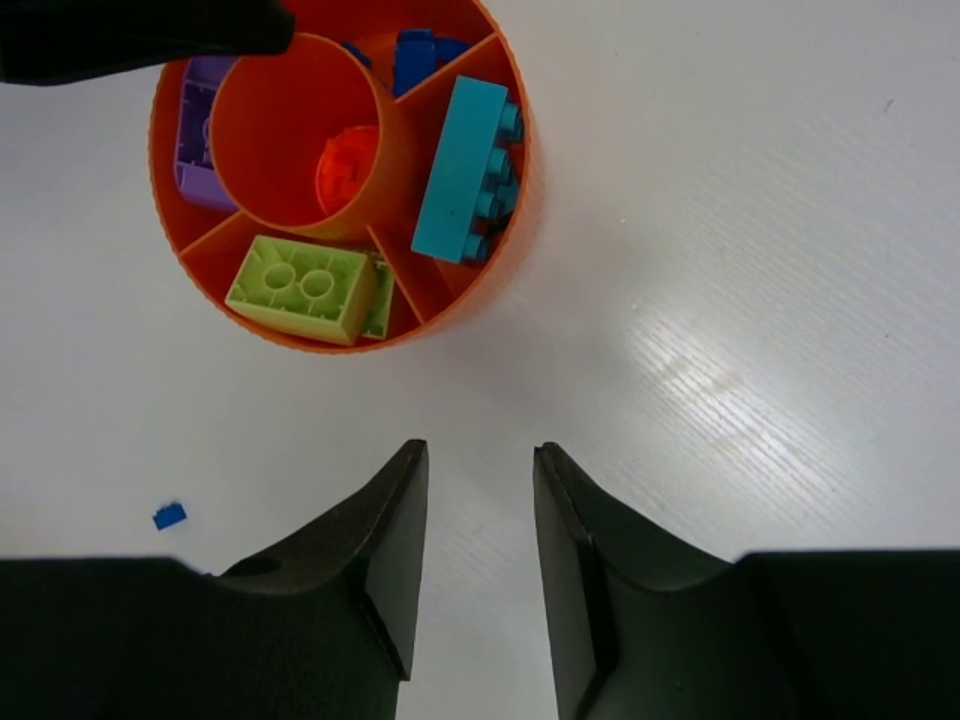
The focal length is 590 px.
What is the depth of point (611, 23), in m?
0.279
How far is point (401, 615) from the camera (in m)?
0.105
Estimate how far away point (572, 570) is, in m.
0.092
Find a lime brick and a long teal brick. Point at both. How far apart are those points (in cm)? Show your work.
Lime brick: pixel (300, 288), depth ≈ 22.3 cm
Long teal brick: pixel (462, 170), depth ≈ 21.1 cm
Gap across the image ≈ 7.4 cm
Depth gap = 22.3 - 21.1 = 1.2 cm
Straight-line distance = √(gap across the image² + depth gap²) = √(7.4² + 1.2²) = 7.5 cm
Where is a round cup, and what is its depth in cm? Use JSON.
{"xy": [270, 90], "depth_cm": 21.0}
